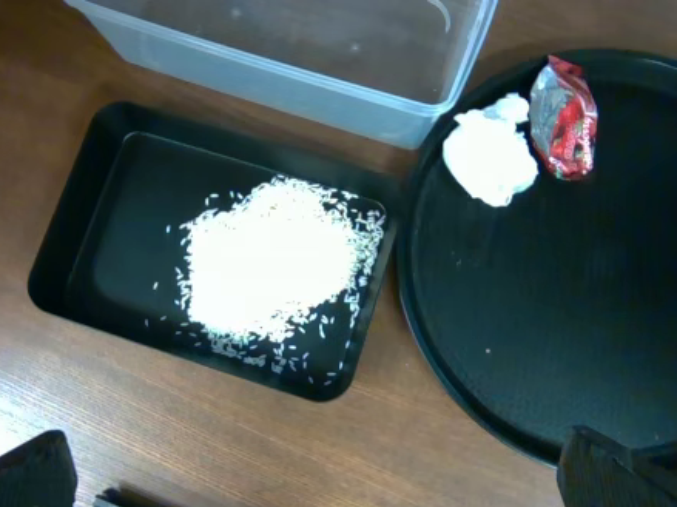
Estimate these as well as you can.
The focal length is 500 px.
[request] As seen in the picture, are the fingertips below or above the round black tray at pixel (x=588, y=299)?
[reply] Below.
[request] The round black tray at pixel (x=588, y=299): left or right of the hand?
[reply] Right.
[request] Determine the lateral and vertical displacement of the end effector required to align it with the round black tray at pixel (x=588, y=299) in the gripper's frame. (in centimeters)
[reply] 22.6 centimeters to the right / 12.9 centimeters down.
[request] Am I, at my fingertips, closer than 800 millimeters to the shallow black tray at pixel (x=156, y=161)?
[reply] Yep.
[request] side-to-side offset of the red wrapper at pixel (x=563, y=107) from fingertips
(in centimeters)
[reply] 19.9 centimeters to the right.
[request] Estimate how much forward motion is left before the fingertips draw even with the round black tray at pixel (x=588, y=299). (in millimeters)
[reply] 299 millimeters.
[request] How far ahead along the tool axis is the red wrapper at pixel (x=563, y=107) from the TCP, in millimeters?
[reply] 357 millimeters.
